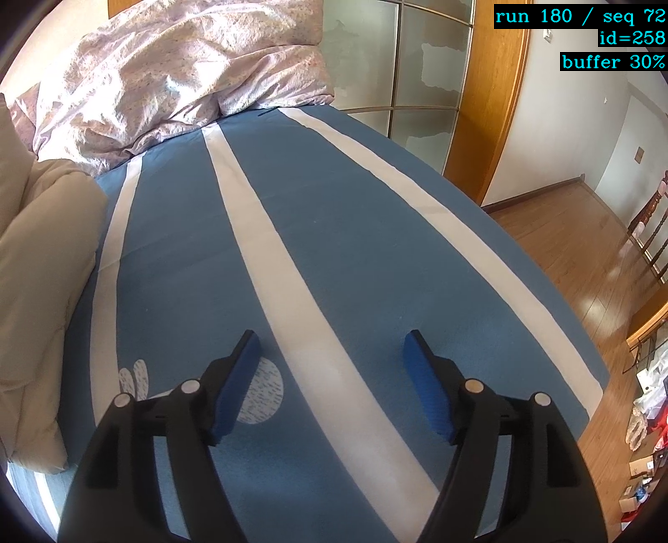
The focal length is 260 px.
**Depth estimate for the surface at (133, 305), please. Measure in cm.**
13.5 centimetres.

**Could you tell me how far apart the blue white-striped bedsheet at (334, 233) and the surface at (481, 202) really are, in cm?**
133.0 centimetres.

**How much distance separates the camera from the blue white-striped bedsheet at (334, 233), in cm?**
17.1 centimetres.

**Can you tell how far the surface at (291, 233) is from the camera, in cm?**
17.2 centimetres.

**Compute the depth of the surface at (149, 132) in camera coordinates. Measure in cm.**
30.2 centimetres.

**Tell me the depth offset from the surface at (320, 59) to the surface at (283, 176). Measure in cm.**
-13.3 centimetres.

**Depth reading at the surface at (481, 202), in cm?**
117.7 centimetres.

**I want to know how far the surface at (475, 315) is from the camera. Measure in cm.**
13.3 centimetres.

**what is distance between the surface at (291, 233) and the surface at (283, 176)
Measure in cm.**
7.9 centimetres.

